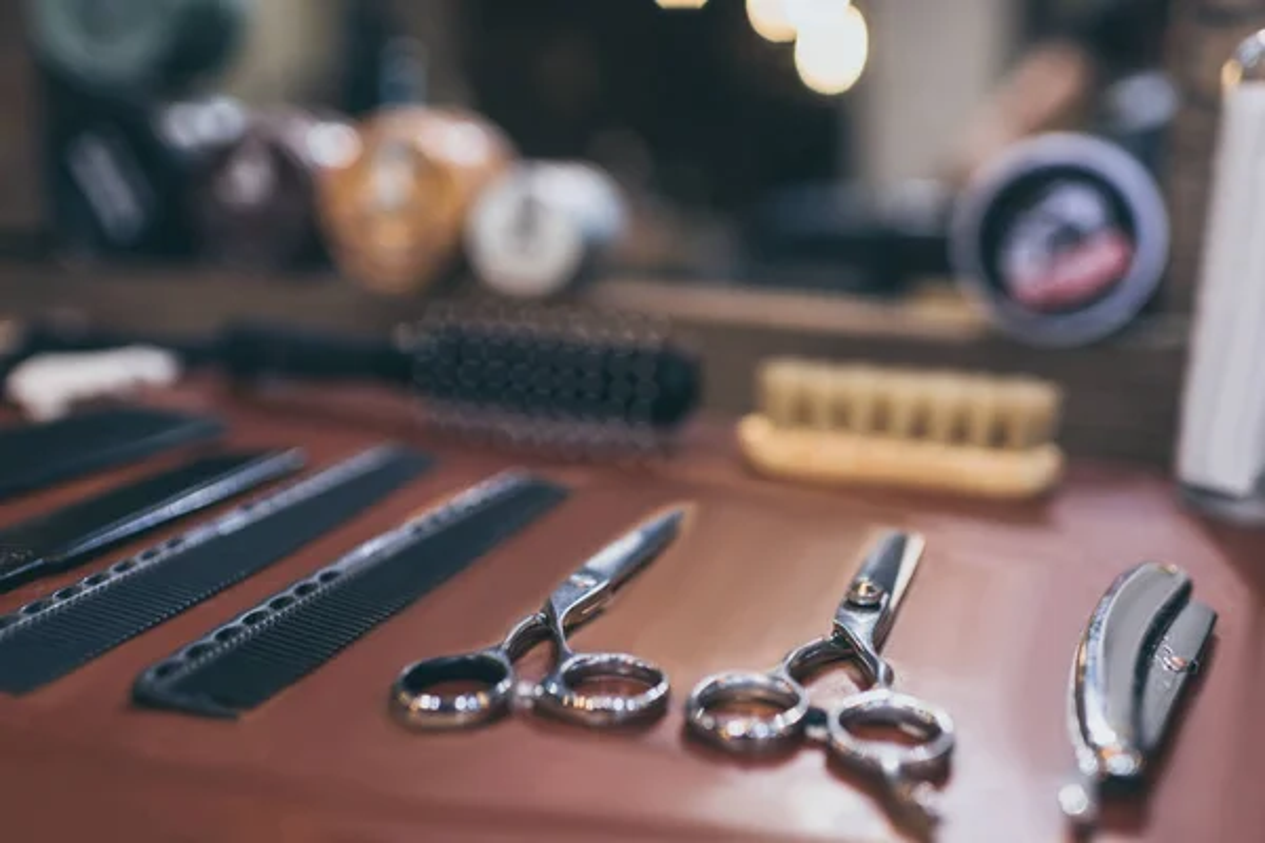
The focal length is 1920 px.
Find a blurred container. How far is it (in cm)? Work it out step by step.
Location: (1061, 239)
Edge pixels: (954, 264), (1166, 216)
Size in the image = √((1166 − 954)² + (264 − 216)²) = 217 px
True size ≈ 8.8 cm
Distance = focal length × true size / size in the image = 1920 × 8.8 / 217 = 77.9 cm
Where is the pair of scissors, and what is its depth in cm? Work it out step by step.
Location: (568, 662)
Edge pixels: (416, 728), (684, 521)
Size in the image = √((684 − 416)² + (728 − 521)²) = 339 px
True size ≈ 9.9 cm
Distance = focal length × true size / size in the image = 1920 × 9.9 / 339 = 56.1 cm
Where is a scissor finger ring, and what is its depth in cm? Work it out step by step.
Location: (604, 704)
Edge pixels: (536, 692), (667, 690)
Size in the image = √((667 − 536)² + (692 − 690)²) = 131 px
True size ≈ 3.7 cm
Distance = focal length × true size / size in the image = 1920 × 3.7 / 131 = 54.2 cm
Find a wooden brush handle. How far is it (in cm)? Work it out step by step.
Location: (894, 462)
Edge pixels: (738, 441), (1059, 475)
Size in the image = √((1059 − 738)² + (475 − 441)²) = 323 px
True size ≈ 12.6 cm
Distance = focal length × true size / size in the image = 1920 × 12.6 / 323 = 74.9 cm
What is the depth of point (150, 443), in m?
0.758
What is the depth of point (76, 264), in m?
0.979
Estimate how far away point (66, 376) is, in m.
0.828
